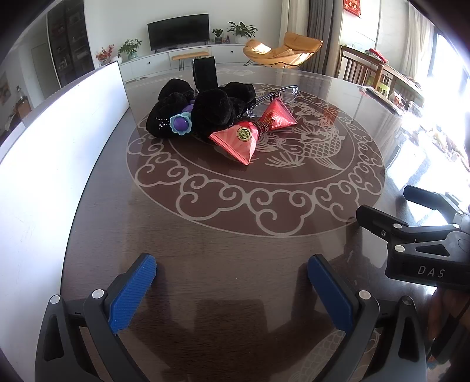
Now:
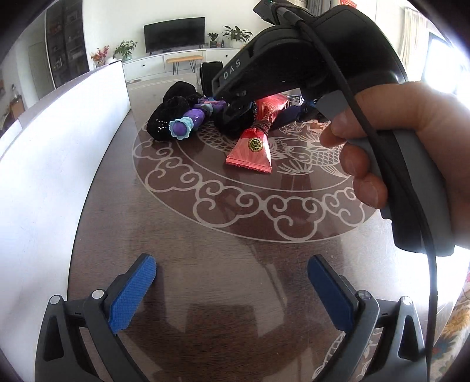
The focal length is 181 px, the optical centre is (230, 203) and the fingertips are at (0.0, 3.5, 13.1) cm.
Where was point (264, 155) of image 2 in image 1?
[251, 145]
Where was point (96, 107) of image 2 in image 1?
[92, 108]
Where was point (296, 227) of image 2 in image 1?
[280, 222]
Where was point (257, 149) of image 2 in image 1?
[245, 139]
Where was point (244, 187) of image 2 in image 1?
[229, 181]
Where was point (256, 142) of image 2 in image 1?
[245, 131]
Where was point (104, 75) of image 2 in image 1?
[101, 75]
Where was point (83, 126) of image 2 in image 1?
[80, 125]
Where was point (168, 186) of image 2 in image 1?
[155, 180]
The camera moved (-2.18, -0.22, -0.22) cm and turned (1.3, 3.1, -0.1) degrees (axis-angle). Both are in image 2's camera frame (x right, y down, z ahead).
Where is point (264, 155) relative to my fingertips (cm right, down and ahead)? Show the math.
Match in image 1: (251, 145)
Lens distortion: small
Without the rotation = (251, 145) rotated by (-1.3, -3.1, 0.1) degrees = (241, 150)
Disparity in x = 241 - 264 = -23 px
Pixels from centre = 241 - 230 = 11 px
Depth = (focal length * move right - pixels from centre * move ahead) / disparity = (181 * (-2.18) - 11 * (-0.22)) / (-23) = (-394.58 - (-2.42)) / (-23) = -392.16 / (-23) = 17.1 cm
Right of the camera ~ 3.3 cm
Down from the camera ~ -4.8 cm
Offset = (right, down, depth) - fingertips = (3.3, -4.8, 17.1) - (0.0, 3.5, 13.1) = (3.3, -8.3, 4.0) cm
Would the fingertips close on that exact spot? no
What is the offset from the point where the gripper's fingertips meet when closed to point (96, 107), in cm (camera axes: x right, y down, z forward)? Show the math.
Match in image 1: (92, 108)
Lens distortion: too large to triangulate
Depth ~ 14.9 cm
Right of the camera ~ -16.0 cm
Down from the camera ~ -11.5 cm
Offset = (right, down, depth) - fingertips = (-16.0, -11.5, 14.9) - (0.0, 3.5, 13.1) = (-16.0, -15.0, 1.8) cm
Would the fingertips close on that exact spot? no
